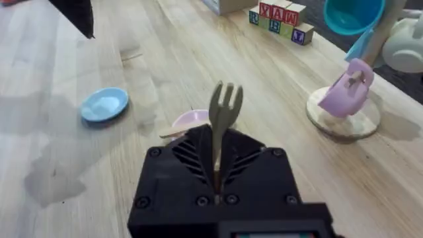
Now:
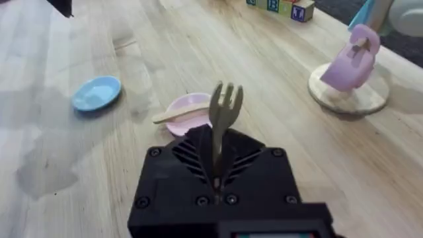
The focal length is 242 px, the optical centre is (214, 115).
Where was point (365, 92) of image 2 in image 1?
[358, 118]
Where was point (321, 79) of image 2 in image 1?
[319, 104]
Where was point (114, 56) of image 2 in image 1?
[120, 67]
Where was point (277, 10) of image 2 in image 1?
[278, 32]
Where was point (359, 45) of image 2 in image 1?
[354, 77]
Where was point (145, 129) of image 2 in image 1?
[151, 142]
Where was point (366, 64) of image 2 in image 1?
[360, 95]
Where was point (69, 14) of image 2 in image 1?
[91, 35]
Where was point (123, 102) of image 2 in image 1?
[130, 114]
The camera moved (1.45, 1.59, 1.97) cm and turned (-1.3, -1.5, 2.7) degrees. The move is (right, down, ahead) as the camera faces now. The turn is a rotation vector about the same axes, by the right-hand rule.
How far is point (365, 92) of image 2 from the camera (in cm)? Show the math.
Same point in image 1: (358, 118)
Lens distortion: small
Corrected for the turn = (358, 118) rotated by (1.3, 1.5, -2.7) degrees = (367, 105)
Parallax in y = 105 - 92 = 13 px
Pixels from centre = 105 - 115 = -10 px
Depth = (focal length × move down - pixels from centre × move ahead) / parallax = (242 × 1.59 - (-10) × 1.97) / 13 = (384.78 - (-19.7)) / 13 = 404.48 / 13 = 31.1 cm
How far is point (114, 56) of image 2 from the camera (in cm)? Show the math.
Same point in image 1: (120, 67)
Lens distortion: small
Corrected for the turn = (120, 67) rotated by (1.3, 1.5, -2.7) degrees = (125, 66)
Parallax in x = 125 - 114 = 11 px
Pixels from centre = 125 - 214 = -89 px
Depth = (focal length × move right - pixels from centre × move ahead) / parallax = (242 × 1.45 - (-89) × 1.97) / 11 = (350.9 - (-175.33)) / 11 = 526.23 / 11 = 47.8 cm
